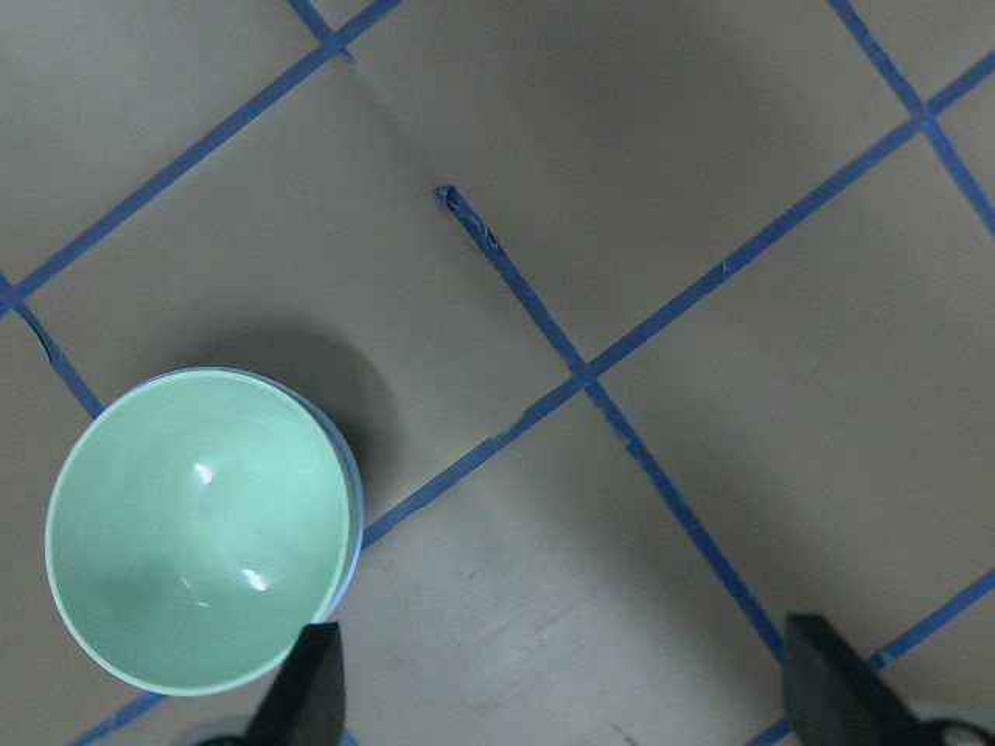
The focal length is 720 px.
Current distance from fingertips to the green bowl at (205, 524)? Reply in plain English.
Estimated at 31.4 cm.

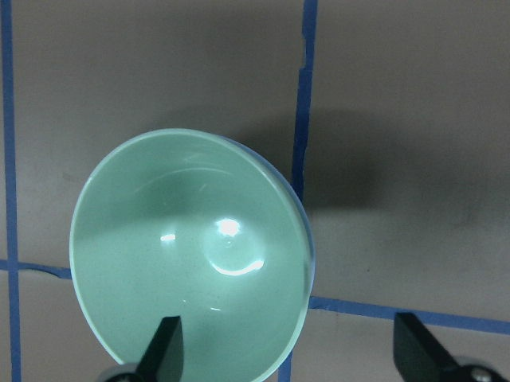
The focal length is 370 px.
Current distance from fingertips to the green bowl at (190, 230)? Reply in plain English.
Estimated at 15.4 cm.

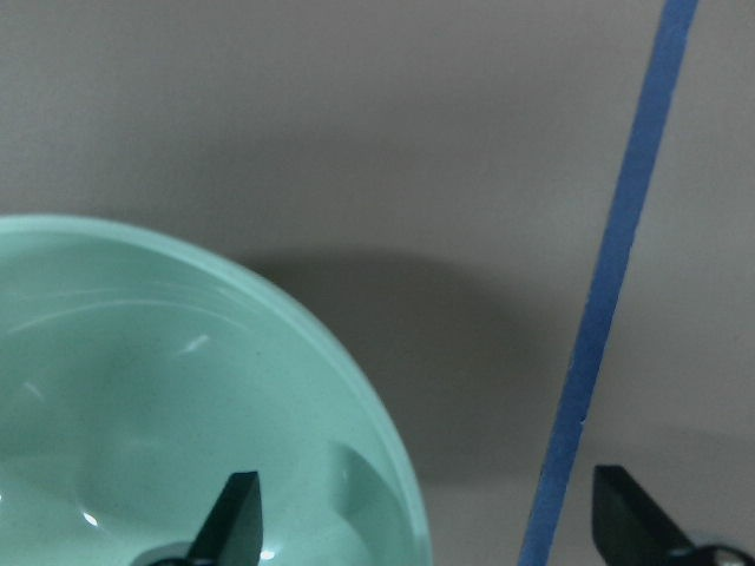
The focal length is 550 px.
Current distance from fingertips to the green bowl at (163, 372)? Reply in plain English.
Estimated at 8.7 cm.

